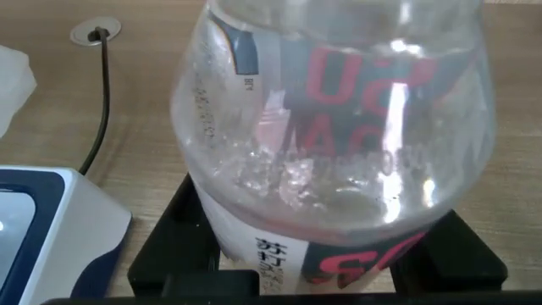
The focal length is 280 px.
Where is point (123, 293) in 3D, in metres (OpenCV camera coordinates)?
(-0.088, 0.090, 0.167)

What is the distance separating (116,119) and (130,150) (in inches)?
1.54

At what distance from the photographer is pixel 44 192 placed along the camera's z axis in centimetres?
13.1

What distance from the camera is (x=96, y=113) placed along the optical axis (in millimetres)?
250

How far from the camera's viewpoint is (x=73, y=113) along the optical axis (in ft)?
0.82

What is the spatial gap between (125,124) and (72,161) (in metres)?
0.05

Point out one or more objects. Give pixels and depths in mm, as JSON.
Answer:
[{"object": "scanner", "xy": [42, 229], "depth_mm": 122}]

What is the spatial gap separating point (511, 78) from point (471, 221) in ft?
0.57

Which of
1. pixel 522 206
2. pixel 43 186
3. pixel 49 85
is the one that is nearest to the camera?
pixel 43 186

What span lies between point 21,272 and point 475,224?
260 mm

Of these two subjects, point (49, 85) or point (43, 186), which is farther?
point (49, 85)

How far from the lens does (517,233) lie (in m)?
0.18

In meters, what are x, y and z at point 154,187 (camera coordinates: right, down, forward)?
(-0.085, 0.029, 0.208)

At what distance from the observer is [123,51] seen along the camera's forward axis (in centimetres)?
29.4

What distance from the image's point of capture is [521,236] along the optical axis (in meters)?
0.18

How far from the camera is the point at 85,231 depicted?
14.3 cm

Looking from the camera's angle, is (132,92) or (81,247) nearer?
(81,247)

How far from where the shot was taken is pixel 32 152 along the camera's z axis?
23.0cm
